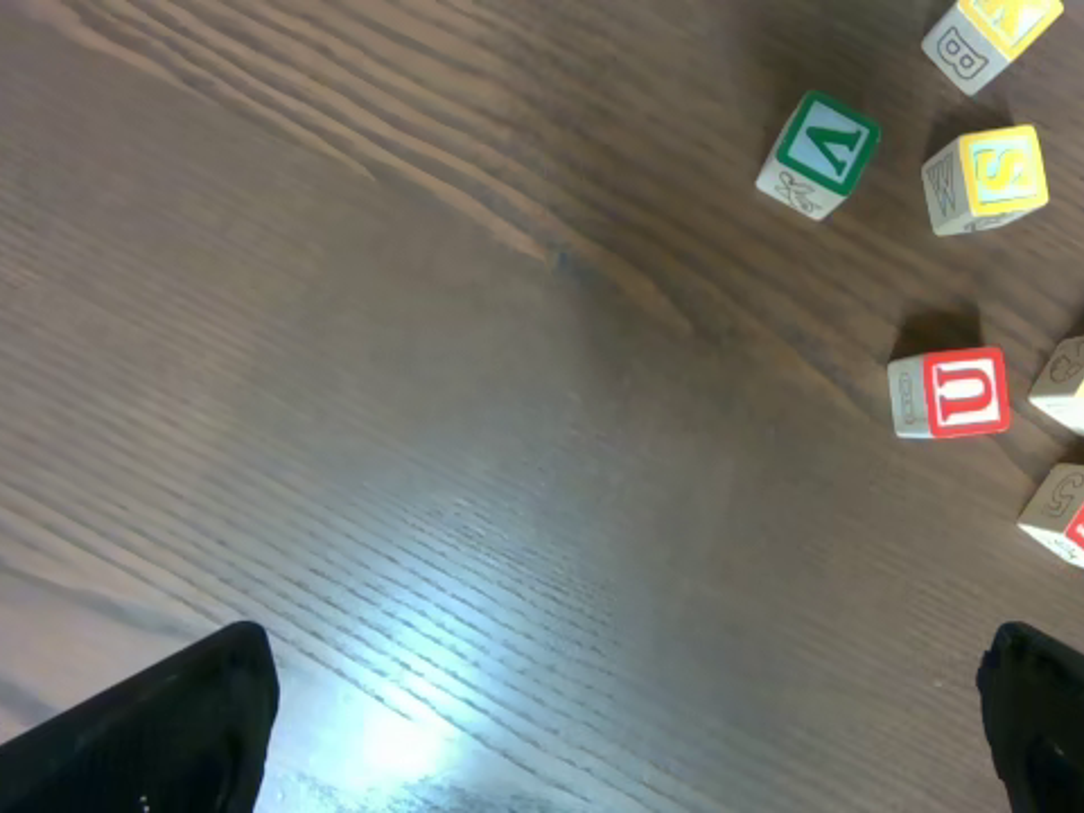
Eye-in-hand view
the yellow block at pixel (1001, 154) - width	2.9cm.
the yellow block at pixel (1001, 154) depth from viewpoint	26.3cm.
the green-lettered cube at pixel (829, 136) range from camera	26.0cm.
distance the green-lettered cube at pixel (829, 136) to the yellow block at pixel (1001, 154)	6.3cm.
